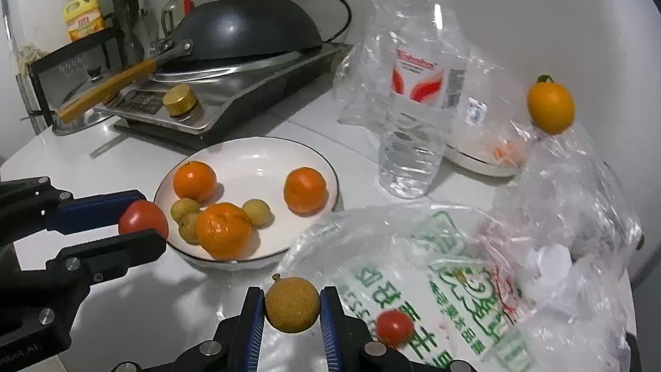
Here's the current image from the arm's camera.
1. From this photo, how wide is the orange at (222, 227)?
My estimate is 4.4 centimetres.
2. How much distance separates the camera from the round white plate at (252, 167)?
That's 31.6 centimetres.
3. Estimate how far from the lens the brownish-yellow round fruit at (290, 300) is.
That's 11.1 centimetres.
